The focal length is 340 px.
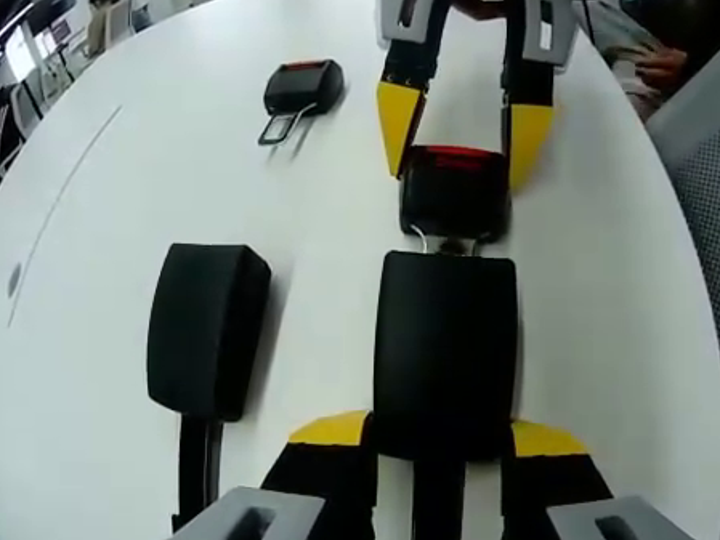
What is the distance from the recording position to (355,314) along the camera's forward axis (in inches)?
5.93

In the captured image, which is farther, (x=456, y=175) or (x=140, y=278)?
(x=140, y=278)

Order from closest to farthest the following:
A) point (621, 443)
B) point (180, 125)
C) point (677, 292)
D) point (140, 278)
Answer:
point (621, 443)
point (677, 292)
point (140, 278)
point (180, 125)

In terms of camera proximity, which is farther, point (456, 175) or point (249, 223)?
point (249, 223)

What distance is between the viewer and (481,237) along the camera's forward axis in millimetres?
151

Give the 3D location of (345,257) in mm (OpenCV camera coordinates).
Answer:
(-7, -6, 165)

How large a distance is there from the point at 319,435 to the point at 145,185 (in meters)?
0.231

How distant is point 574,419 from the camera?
112 millimetres

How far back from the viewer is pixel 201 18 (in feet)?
1.468

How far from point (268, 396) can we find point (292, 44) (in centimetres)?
32.5

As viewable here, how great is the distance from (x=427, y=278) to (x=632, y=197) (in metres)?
0.150

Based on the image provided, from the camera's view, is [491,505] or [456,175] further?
[456,175]

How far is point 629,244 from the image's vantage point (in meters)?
0.141

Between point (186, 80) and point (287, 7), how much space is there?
198 mm

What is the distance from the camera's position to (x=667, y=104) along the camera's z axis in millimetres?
163

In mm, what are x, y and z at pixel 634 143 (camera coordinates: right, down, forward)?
(192, -93, 172)

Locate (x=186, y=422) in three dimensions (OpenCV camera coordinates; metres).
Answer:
(-0.084, 0.069, 0.132)

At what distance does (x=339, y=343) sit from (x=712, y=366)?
0.649 ft

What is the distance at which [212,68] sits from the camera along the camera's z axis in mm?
298

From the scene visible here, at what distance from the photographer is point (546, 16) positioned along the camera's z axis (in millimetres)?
111

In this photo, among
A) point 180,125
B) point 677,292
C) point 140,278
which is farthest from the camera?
point 180,125

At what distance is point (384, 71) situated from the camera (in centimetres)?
14.5
